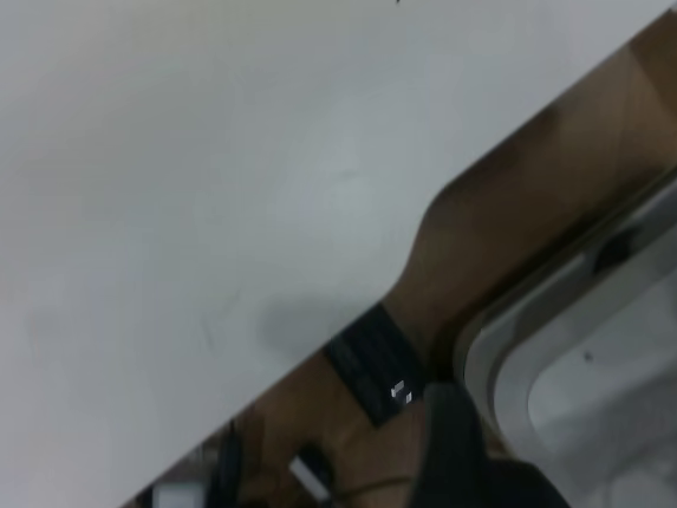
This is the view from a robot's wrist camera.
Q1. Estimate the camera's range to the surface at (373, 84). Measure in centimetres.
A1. Approximately 37.2cm

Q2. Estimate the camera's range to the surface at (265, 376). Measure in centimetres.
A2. Approximately 36.9cm

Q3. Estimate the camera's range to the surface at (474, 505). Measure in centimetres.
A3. Approximately 9.0cm

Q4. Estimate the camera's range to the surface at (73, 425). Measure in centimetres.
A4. Approximately 36.9cm

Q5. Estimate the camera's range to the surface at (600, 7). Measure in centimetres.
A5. Approximately 37.3cm

